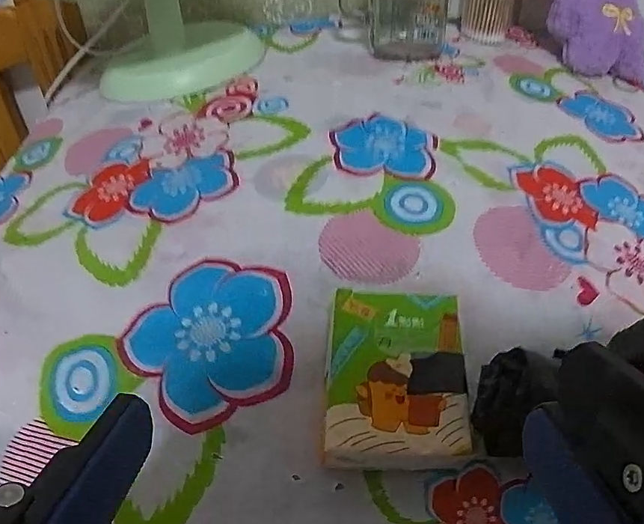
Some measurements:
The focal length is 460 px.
The photo places the surface at [538, 197] at a depth of 0.269 metres.
The surface at [419, 166] appears at a camera distance of 0.292 metres.
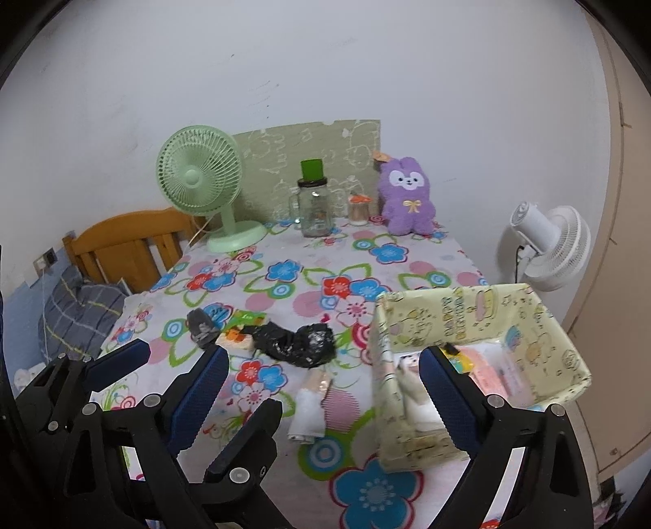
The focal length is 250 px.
The photo places the surface at [114, 294] at a depth of 0.767 metres.
The surface at [352, 274] appears at a camera distance of 0.460 metres.
